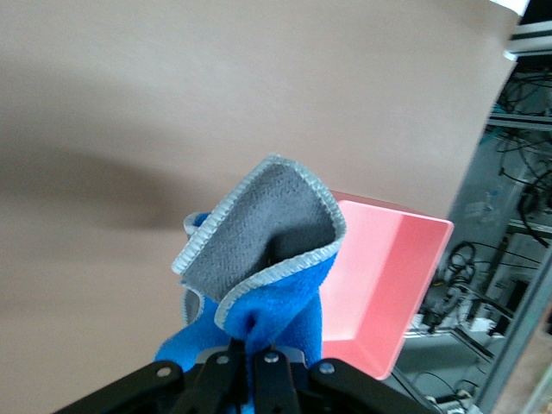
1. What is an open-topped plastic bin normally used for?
It is used for holding or storing things.
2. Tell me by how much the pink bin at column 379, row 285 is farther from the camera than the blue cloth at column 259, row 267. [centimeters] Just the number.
51.7
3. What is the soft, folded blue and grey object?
A cloth
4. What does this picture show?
A black gripper holds a blue and grey cloth above a light tabletop, with a pink plastic bin beside it and a metal frame and tangled cables off to the right.
